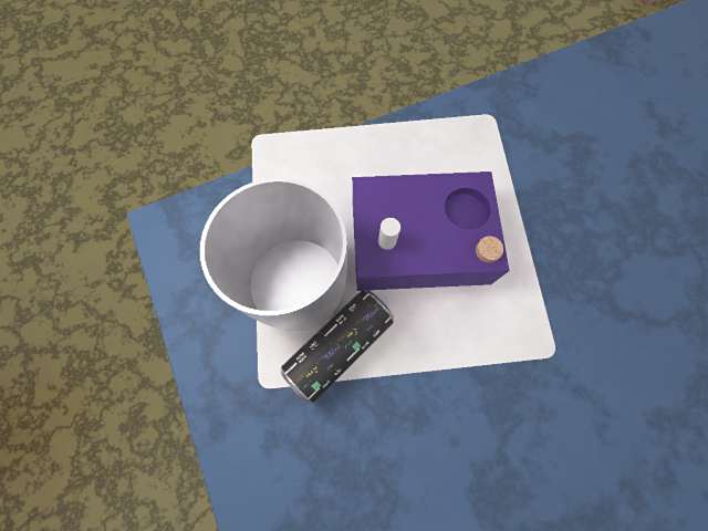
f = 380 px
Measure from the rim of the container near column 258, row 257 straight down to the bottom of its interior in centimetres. 14
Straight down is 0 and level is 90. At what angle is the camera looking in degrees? 18
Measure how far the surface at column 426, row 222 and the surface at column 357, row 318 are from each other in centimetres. 14
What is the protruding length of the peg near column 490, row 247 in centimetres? 1
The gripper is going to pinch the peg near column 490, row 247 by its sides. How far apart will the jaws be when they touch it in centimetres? 3
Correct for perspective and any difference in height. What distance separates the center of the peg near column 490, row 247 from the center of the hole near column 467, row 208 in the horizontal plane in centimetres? 6
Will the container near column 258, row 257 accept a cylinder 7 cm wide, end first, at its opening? Yes.
